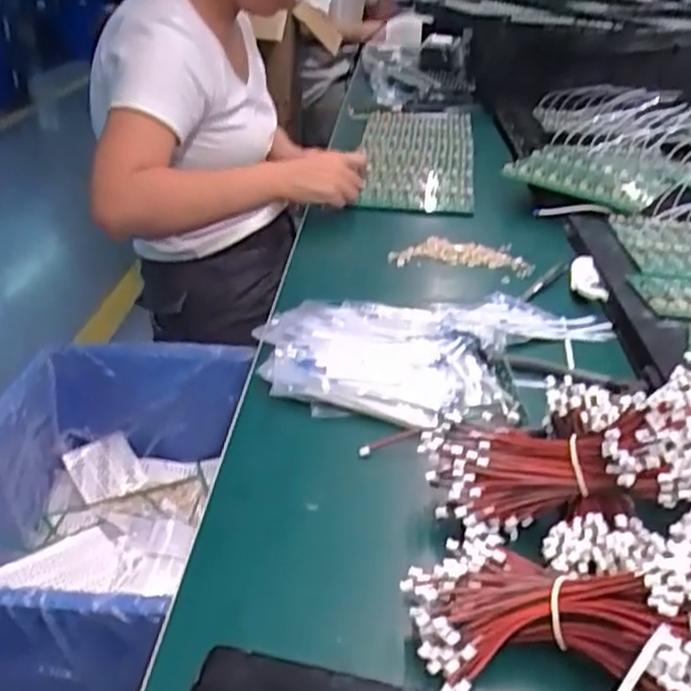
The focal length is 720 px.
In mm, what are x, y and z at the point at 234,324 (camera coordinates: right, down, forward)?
(-164, -31, 1066)

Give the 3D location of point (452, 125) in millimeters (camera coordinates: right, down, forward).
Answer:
(182, -375, 1218)

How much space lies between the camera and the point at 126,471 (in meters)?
0.955

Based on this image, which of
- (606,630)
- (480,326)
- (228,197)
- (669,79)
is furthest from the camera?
(669,79)

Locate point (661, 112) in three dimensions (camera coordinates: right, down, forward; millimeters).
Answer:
(487, -360, 1101)

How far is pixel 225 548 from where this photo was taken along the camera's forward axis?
477 millimetres

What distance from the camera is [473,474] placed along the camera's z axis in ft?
1.542

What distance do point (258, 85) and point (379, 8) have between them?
1110 mm

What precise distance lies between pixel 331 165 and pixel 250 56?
0.267 metres

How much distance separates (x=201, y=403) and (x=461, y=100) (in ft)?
2.816

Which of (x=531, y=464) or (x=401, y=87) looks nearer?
(x=531, y=464)

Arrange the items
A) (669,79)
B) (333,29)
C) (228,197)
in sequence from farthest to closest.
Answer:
(333,29) → (669,79) → (228,197)

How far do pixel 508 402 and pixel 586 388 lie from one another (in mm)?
88

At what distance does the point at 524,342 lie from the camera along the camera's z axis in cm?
67.4

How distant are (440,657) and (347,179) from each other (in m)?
0.634

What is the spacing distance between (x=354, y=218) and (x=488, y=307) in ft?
0.948

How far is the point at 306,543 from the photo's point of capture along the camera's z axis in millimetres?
484

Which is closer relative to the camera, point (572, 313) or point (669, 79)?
point (572, 313)

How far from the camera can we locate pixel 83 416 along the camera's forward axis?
3.128 ft

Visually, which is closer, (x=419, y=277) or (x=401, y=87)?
(x=419, y=277)

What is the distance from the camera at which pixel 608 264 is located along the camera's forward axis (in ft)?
2.666

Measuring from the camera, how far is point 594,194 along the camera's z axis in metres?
0.884

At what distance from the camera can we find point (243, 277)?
1.062 meters
